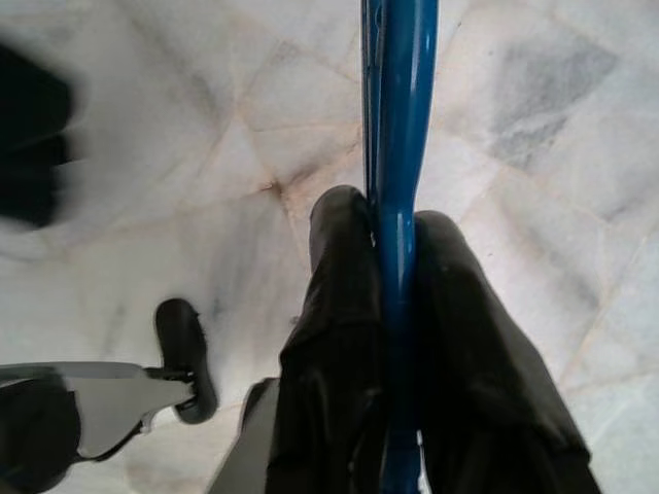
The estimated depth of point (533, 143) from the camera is 66.5 cm.
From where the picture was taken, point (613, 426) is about 66.7 cm away.
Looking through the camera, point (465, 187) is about 66.2 cm away.
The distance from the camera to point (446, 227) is 8.0 cm.
